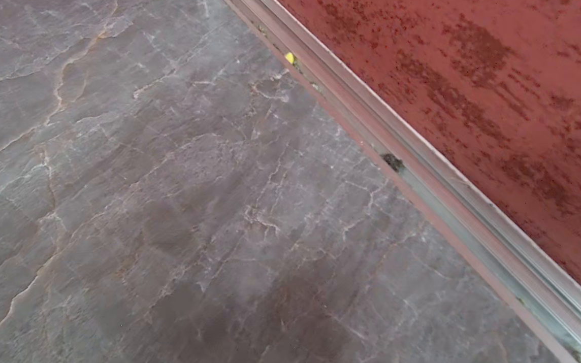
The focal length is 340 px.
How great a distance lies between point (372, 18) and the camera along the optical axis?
270 mm

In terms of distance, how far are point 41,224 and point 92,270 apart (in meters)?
0.043

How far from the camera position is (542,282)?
23.1cm

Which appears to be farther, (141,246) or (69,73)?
(69,73)

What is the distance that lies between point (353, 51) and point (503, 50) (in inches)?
4.98

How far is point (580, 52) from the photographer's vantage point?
17.5cm

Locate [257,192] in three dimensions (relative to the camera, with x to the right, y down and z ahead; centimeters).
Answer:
(-2.0, 0.6, 19.7)

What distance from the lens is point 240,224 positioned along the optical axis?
0.187 meters

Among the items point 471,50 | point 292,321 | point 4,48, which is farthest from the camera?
point 4,48

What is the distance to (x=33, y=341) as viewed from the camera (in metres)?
0.152

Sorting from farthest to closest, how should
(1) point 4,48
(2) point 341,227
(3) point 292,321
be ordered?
(1) point 4,48
(2) point 341,227
(3) point 292,321

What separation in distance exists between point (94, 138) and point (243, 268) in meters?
0.125

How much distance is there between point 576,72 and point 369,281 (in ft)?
0.452

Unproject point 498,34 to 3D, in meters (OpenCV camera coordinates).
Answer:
(0.113, -0.075, 0.202)

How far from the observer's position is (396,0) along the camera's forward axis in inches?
9.67

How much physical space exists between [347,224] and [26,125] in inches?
8.32

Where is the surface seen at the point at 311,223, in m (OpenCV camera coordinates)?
(0.011, 0.022, 0.189)

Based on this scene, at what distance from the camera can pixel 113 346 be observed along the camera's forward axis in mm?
153

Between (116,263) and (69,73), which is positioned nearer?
(116,263)

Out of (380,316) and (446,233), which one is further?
(446,233)

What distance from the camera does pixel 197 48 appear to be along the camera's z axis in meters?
0.251

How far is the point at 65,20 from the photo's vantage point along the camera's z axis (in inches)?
10.26

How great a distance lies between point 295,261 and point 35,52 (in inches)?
9.39
